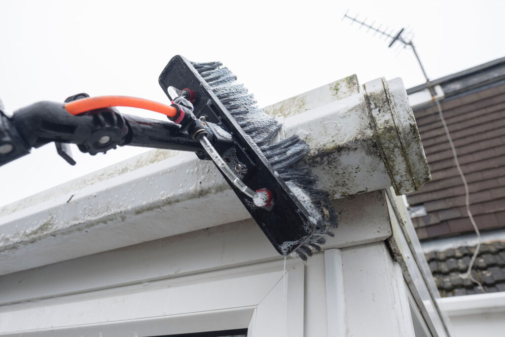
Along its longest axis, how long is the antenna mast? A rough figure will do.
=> I'd guess 119 centimeters.
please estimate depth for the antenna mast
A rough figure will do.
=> About 478 centimeters from the camera.
